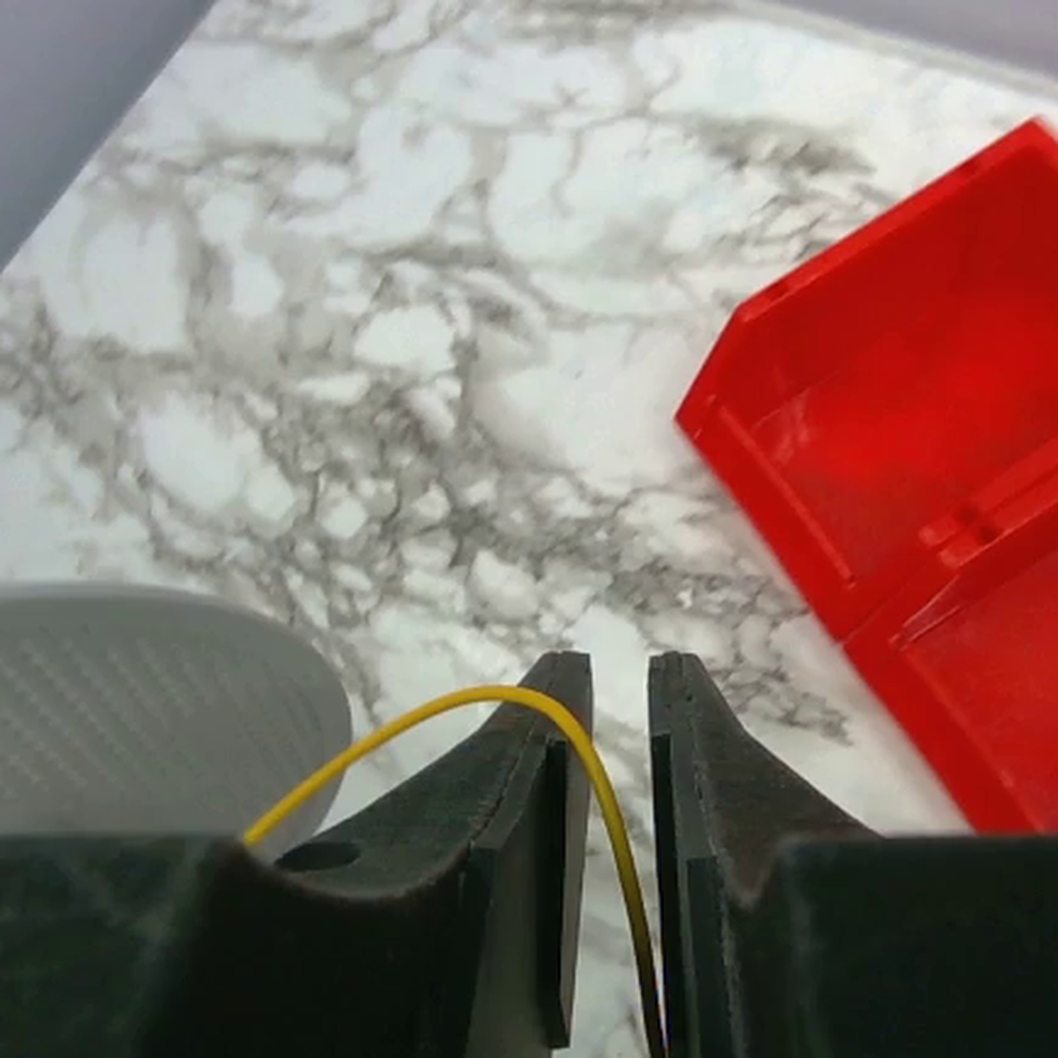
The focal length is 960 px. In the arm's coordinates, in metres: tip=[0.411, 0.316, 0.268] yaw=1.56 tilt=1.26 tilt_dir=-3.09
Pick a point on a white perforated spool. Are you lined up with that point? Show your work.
White perforated spool: pixel (37, 710)
Going straight down, the gripper lands at: (760, 831)
Gap right in the picture ≈ -0.108 m
Gap up in the picture ≈ 0.001 m
Picture right, in the arm's axes = (cos(yaw), sin(yaw)) = (cos(1.56), sin(1.56)) = (0.011, 1.000)
Picture up, in the arm's axes = (-sin(yaw), cos(yaw)) = (-1.000, 0.011)
Move = gap right × picture right + gap up × picture up = -0.108 × (0.011, 1.000) + 0.001 × (-1.000, 0.011) = (-0.002, -0.108) m
Goal = tip + move = (0.411, 0.316) + (-0.002, -0.108) = (0.409, 0.208) m
Distance to move = √((-0.002)² + (-0.108)²) = 0.108 m
Lined up (within 0.02 m)? 0.108 ≥ 0.02, so no
